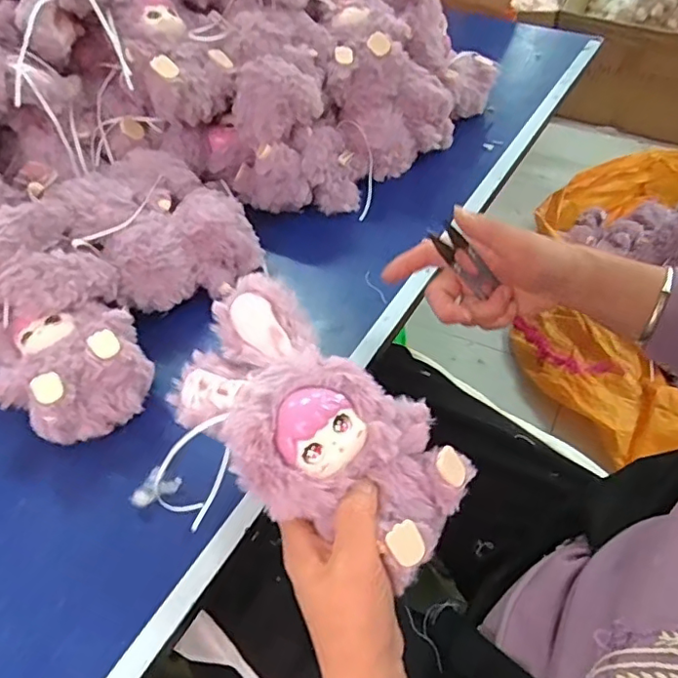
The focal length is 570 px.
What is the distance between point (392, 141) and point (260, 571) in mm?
478

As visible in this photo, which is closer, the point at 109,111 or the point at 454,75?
the point at 109,111

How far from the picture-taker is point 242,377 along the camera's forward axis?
0.389 metres

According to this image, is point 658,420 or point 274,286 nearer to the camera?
point 274,286

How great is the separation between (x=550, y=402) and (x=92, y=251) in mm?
781

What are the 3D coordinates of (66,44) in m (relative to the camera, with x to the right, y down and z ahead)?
(-0.252, -0.275, 0.582)

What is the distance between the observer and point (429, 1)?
2.159 feet

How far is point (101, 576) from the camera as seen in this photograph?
0.419 metres

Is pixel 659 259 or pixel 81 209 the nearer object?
pixel 81 209

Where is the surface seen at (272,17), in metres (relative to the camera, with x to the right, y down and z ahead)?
(-0.065, -0.331, 0.618)

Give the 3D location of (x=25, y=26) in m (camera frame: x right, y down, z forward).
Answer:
(-0.282, -0.284, 0.571)

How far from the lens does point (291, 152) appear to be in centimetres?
61.7

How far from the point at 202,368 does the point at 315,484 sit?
13.1cm

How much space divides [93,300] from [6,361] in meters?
0.083

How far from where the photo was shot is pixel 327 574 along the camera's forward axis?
31.8cm

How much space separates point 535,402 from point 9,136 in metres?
0.856

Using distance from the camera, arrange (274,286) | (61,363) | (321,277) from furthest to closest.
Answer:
(321,277)
(61,363)
(274,286)

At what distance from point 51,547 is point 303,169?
0.421 meters

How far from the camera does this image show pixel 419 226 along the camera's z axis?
661 mm

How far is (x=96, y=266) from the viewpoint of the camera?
0.530m

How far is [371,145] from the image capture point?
0.655 meters

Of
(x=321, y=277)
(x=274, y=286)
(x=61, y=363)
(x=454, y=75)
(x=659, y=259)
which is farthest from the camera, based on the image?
(x=659, y=259)

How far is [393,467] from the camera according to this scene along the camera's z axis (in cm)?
34.8
